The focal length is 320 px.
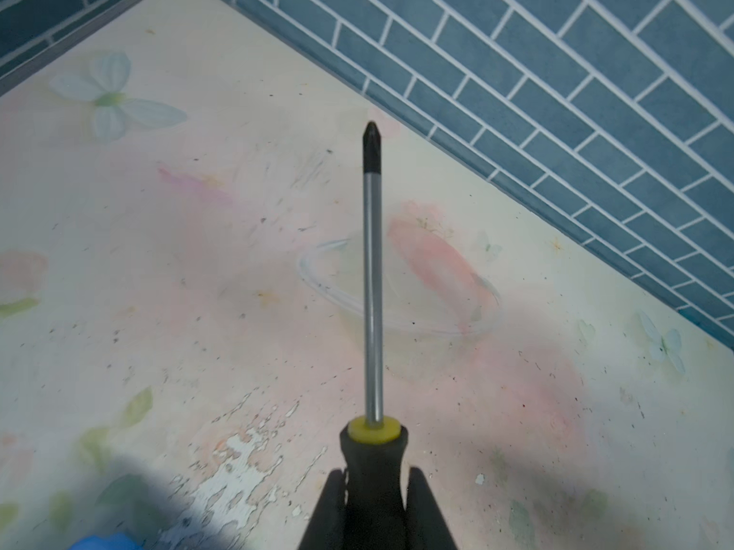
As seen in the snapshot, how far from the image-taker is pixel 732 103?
14.45 inches

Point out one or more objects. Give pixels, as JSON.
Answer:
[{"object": "screwdriver", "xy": [373, 292]}]

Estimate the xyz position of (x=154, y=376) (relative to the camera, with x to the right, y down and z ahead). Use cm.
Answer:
(-17.2, 7.7, 26.3)

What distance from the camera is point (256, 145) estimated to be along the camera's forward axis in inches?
15.02

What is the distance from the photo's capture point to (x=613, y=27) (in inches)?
13.78

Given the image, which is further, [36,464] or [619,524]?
[619,524]

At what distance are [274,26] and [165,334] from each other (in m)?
0.414

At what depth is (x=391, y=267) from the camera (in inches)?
15.23

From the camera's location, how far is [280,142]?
0.396m

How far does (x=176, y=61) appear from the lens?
1.262 feet

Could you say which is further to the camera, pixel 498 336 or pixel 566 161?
pixel 566 161

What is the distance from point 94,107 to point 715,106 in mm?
682

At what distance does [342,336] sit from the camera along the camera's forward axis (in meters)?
0.332

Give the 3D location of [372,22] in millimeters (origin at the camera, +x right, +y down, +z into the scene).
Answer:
(8, -301, 422)

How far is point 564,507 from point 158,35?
0.693 metres

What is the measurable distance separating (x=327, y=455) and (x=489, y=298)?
10.74 inches

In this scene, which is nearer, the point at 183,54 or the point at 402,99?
the point at 183,54

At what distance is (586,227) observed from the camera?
56.4cm
